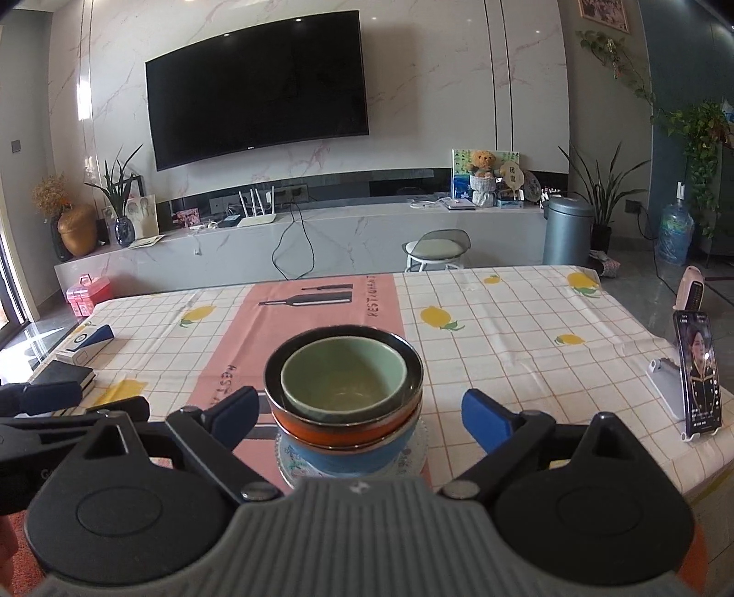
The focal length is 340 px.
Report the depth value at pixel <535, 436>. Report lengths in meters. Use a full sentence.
Along the camera's viewing axis, pixel <535, 436> is 0.08 m out.
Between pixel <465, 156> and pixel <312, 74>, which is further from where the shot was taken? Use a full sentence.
Of pixel <312, 74> and pixel <465, 156>, the camera is farther from pixel <465, 156>.
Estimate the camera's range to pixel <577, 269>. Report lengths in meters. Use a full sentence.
In camera coordinates, pixel <577, 269> has a depth of 0.66 m.
